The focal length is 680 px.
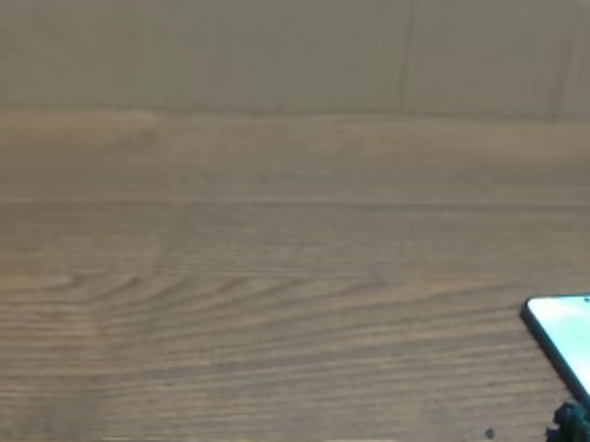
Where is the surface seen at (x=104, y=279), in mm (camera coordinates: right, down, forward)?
(-113, 34, 394)

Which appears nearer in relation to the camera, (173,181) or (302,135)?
(173,181)

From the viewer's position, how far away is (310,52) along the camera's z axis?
59.9cm

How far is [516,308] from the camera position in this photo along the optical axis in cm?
40.0

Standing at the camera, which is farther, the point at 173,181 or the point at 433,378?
the point at 173,181

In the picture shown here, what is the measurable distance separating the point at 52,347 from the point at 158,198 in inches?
6.34

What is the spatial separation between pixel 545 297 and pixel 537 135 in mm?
239

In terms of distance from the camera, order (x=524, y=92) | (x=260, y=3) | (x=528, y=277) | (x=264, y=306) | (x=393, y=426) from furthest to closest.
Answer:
(x=524, y=92) > (x=260, y=3) > (x=528, y=277) > (x=264, y=306) > (x=393, y=426)

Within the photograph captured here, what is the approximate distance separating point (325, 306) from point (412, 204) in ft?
0.453

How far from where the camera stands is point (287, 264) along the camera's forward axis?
1.379 feet

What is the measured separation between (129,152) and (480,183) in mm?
274

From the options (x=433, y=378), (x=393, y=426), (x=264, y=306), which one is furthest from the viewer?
(x=264, y=306)

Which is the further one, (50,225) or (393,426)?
(50,225)

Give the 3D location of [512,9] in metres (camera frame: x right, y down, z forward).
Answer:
(0.186, -0.184, 0.597)

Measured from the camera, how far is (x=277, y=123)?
59.8cm

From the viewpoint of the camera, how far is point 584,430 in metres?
0.097

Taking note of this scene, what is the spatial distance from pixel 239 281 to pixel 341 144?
21.0 centimetres

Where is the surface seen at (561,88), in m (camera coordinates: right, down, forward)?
(0.243, -0.122, 0.638)

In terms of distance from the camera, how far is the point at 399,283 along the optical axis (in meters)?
0.412

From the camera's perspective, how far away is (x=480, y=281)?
419 mm

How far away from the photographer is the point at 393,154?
0.562m

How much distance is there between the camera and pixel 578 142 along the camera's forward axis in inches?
23.69

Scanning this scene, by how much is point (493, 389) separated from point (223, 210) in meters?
0.213
